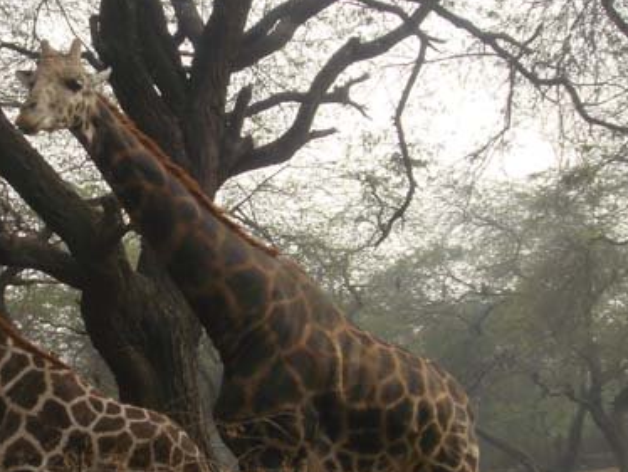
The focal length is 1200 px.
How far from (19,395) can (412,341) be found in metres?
22.1

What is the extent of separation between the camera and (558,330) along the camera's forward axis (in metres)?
23.1

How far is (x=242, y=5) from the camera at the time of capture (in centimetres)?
924

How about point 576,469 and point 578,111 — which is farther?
point 576,469

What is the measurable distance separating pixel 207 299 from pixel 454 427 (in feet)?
4.90

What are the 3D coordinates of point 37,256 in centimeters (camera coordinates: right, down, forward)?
(-198, 14, 843)

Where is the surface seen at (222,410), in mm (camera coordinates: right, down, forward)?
(-456, 870, 5940)

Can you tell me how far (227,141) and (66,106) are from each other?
3564 millimetres

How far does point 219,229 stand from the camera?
20.8 ft

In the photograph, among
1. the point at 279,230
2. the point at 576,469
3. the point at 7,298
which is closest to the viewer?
the point at 279,230

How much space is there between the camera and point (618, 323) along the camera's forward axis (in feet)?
81.7

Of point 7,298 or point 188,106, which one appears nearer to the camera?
point 188,106

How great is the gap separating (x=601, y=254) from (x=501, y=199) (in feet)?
11.7

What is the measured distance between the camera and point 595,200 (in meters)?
15.4

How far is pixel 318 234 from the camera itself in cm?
1832

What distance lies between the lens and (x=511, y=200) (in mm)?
26090

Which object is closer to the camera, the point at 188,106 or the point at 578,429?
the point at 188,106

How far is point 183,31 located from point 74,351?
13876 mm

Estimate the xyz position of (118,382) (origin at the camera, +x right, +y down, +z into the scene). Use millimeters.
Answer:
(-1407, 1055, 8527)

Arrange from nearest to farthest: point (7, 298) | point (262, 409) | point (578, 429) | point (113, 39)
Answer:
point (262, 409) → point (113, 39) → point (7, 298) → point (578, 429)

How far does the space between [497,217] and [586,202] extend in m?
9.02

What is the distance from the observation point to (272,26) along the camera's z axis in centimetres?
1024

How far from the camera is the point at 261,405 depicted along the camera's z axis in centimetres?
591
